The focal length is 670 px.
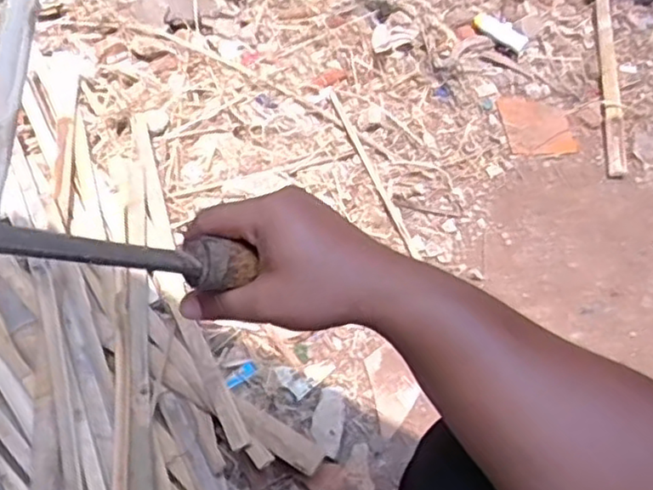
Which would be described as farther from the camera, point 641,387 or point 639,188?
point 639,188

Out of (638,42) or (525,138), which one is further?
(638,42)

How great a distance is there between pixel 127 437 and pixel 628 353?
0.703m

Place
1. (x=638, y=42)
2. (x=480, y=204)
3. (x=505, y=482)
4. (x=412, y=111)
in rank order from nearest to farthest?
(x=505, y=482)
(x=480, y=204)
(x=412, y=111)
(x=638, y=42)

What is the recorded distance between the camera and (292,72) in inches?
50.17

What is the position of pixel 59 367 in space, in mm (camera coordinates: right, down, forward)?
(-326, 150, 843)

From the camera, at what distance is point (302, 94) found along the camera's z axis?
4.057 ft

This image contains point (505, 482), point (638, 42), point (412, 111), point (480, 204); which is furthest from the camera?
point (638, 42)

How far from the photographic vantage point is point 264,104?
3.945 ft

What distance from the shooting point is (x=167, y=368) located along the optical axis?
0.876m

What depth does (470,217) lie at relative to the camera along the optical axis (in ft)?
3.639

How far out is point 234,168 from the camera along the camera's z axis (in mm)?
1130

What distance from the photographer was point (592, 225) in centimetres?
108.0

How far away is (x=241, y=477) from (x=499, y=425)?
0.543 m

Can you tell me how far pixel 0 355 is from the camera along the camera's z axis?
2.935 ft

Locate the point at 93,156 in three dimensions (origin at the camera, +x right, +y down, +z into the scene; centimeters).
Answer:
(-38.3, -14.6, 113.0)

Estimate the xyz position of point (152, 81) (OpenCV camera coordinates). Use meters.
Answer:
(-0.315, -0.298, 1.244)

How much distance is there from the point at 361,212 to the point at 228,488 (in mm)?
475

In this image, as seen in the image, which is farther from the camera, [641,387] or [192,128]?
[192,128]

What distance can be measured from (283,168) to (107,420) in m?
0.488

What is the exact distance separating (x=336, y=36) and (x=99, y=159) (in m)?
0.524

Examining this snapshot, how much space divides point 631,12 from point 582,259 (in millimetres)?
798

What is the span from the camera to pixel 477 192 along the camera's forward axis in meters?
1.144
